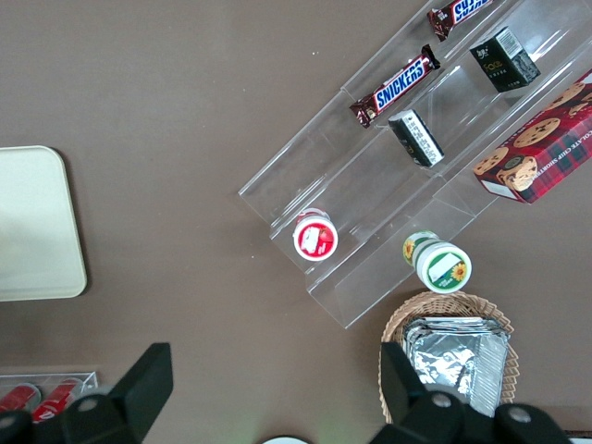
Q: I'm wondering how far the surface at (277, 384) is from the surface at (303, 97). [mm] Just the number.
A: 509
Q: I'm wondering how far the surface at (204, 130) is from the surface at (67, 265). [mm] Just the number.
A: 330
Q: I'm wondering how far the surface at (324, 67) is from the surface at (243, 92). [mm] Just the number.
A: 128
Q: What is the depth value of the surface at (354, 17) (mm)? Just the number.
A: 541
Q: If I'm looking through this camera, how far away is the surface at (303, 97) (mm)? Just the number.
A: 566
